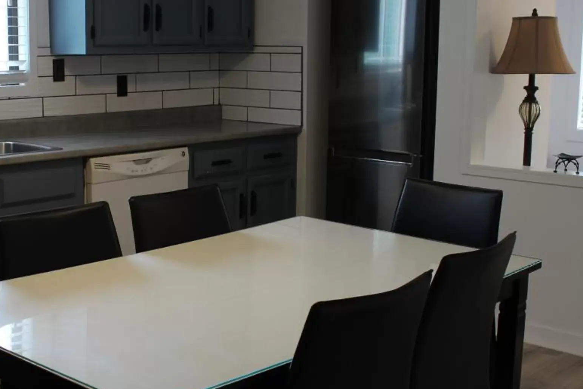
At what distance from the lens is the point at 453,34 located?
15.2 feet

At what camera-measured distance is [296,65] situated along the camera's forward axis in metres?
5.23

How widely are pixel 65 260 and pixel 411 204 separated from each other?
4.07 ft

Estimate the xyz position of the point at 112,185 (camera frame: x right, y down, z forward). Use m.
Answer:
(-0.81, -0.04, 4.25)

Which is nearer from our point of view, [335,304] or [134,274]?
[335,304]

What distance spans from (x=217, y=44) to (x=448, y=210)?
227cm

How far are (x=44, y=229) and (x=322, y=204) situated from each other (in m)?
2.92

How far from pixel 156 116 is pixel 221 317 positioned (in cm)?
317

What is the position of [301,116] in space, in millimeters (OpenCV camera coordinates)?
(50, -428, 5257)

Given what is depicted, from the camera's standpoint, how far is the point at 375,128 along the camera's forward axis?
5022 mm

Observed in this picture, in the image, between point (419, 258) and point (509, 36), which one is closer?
point (419, 258)

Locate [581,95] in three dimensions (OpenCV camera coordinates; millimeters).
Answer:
(2374, -809, 8080)

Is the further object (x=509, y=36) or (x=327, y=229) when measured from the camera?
(x=509, y=36)

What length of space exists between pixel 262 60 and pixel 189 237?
2.46 m

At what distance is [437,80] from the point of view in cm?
475

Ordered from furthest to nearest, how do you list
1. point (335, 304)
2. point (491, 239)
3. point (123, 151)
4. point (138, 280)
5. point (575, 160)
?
point (575, 160) > point (123, 151) > point (491, 239) > point (138, 280) > point (335, 304)

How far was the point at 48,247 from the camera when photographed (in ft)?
8.86

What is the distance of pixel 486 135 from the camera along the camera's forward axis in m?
4.75

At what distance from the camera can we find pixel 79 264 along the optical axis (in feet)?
9.12

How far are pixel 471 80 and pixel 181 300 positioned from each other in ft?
8.60

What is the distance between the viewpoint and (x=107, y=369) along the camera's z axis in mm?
1859

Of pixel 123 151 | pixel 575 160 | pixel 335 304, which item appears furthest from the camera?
pixel 575 160

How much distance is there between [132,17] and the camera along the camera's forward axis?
4.70m
